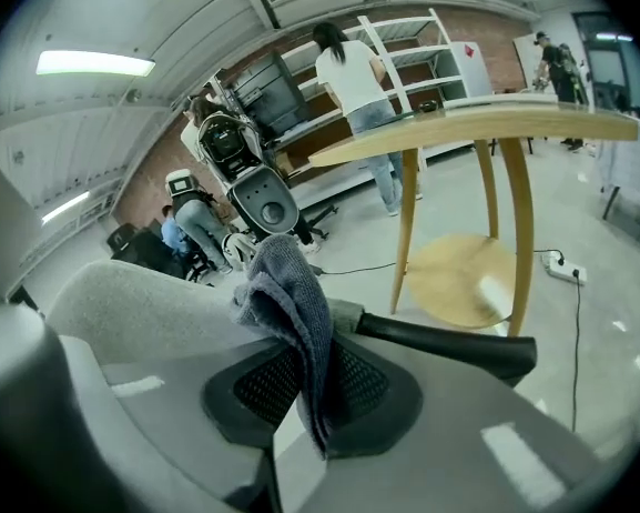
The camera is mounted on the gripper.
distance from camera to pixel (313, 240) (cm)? 141 centimetres
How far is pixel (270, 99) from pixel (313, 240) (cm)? 124 centimetres
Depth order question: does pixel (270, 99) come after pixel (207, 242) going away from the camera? no
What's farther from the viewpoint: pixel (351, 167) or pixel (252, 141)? pixel (351, 167)
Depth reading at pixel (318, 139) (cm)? 200 centimetres
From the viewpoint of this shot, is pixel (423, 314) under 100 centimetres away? yes
